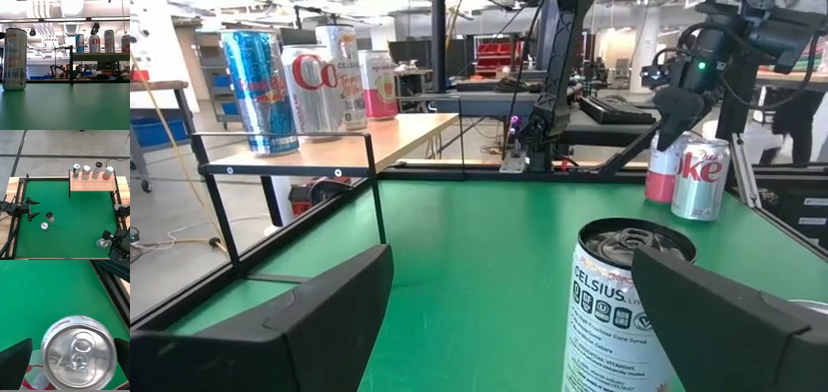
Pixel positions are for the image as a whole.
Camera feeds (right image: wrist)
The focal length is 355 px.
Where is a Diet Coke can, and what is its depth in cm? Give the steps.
Position in the image: (699, 179)
Opposite edges: (693, 219), (709, 139)
Apparent size = √((709 − 693)² + (219 − 139)²) = 82 px
Real size ≈ 12.1 cm
Distance from the camera = focal length × real size / apparent size = 355 × 12.1 / 82 = 52.4 cm
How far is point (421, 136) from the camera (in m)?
0.49
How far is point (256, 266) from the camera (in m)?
0.46
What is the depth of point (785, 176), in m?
0.62
